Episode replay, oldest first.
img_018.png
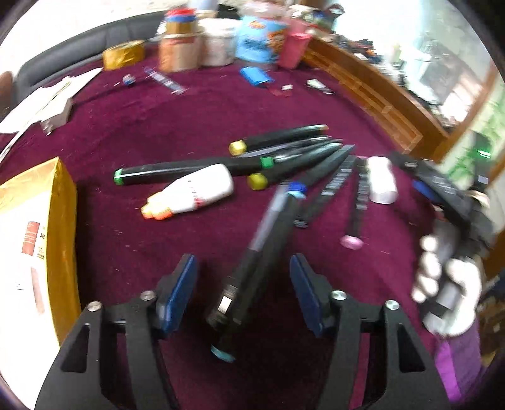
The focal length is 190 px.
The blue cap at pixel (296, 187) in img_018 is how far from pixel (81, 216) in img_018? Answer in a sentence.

A string stretched from pixel (81, 216) in img_018 to the blue cap at pixel (296, 187) in img_018 would measure 0.188 m.

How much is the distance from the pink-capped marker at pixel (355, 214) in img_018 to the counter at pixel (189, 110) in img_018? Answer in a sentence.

The counter at pixel (189, 110) in img_018 lies at a distance from the pink-capped marker at pixel (355, 214) in img_018 of about 0.222 m.

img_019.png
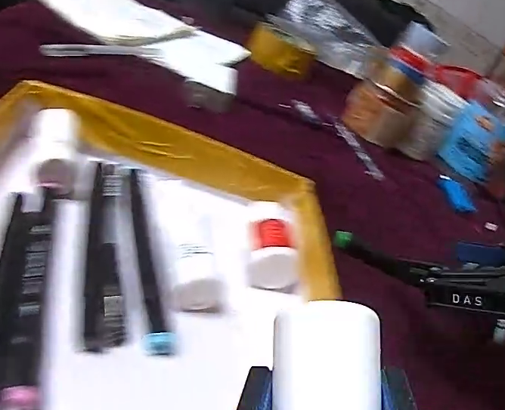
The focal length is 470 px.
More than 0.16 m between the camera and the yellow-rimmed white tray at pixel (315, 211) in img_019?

yes

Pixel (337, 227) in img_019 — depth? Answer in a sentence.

Measured from the camera, pixel (337, 227) in img_019 is 0.406 m away.

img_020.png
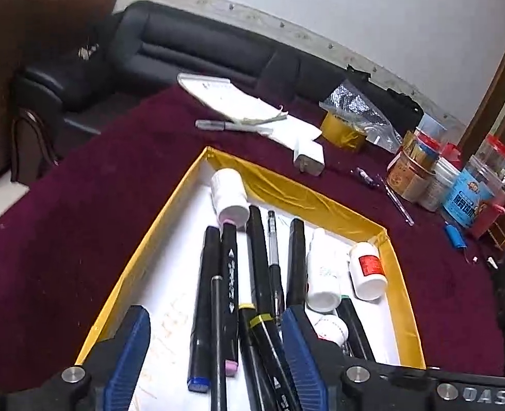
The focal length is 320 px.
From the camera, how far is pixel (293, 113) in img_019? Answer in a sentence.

The distance between the camera and pixel (293, 113) in img_019 comes out to 0.566 m.

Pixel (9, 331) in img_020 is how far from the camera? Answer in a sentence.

The estimated depth of pixel (9, 331) in img_020 from the camera is 0.131 m.

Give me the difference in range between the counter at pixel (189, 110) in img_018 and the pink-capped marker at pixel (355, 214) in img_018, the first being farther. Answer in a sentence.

From the camera, the counter at pixel (189, 110) in img_018 is more distant than the pink-capped marker at pixel (355, 214) in img_018 by 0.048 m.

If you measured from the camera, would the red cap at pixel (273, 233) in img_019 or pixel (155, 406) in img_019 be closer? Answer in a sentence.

In the depth comparison of the red cap at pixel (273, 233) in img_019 and pixel (155, 406) in img_019, the closer one is pixel (155, 406) in img_019.

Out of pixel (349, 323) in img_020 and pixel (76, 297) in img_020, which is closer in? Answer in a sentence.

Weighing pixel (349, 323) in img_020 against pixel (76, 297) in img_020 for camera distance, the nearer is pixel (76, 297) in img_020.

